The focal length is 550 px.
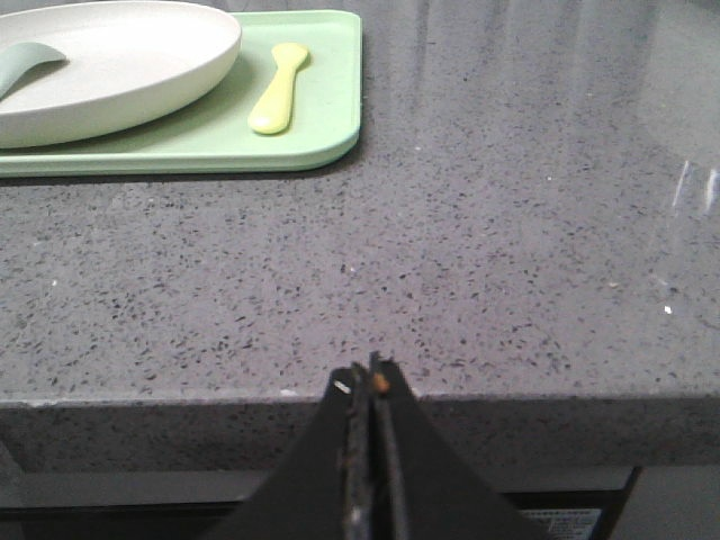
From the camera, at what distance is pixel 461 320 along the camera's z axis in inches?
7.53

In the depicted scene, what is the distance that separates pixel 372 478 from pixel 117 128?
10.37 inches

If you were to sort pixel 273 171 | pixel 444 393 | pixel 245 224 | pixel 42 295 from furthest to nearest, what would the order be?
1. pixel 273 171
2. pixel 245 224
3. pixel 42 295
4. pixel 444 393

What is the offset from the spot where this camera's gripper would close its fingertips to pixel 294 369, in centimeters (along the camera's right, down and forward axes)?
(-2.3, 0.4, 6.0)

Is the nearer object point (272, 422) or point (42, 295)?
point (272, 422)

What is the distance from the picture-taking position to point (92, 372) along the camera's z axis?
178 millimetres

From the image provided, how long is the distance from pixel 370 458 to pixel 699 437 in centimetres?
12.9

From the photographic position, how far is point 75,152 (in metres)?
0.30

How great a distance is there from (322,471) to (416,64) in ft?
1.22

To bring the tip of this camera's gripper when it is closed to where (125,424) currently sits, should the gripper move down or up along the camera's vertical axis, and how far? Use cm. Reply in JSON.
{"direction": "down", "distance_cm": 2.0}

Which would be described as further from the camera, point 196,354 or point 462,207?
point 462,207

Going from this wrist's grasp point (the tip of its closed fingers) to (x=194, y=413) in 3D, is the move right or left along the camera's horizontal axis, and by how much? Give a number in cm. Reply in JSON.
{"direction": "left", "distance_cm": 5.3}

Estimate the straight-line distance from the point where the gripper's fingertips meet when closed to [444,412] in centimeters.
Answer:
5.9

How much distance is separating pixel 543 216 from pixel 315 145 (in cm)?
12.5

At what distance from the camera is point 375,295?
204 mm

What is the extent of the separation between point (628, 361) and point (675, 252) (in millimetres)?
67

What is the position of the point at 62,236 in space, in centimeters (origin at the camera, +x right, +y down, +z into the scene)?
(-12.7, -0.9, 24.1)

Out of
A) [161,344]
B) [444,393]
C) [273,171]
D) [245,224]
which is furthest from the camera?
[273,171]

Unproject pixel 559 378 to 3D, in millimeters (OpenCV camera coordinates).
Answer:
(62, 37, 170)

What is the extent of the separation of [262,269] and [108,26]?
1.077 ft

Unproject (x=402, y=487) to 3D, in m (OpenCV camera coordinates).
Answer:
(0.006, 0.029, 0.071)

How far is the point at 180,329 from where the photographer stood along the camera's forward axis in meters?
0.19

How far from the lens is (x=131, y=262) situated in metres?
0.22

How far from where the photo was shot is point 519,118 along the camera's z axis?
1.053 ft

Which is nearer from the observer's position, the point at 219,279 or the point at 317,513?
the point at 317,513

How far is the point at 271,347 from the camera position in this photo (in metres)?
0.18

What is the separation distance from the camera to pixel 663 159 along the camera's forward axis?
0.905ft
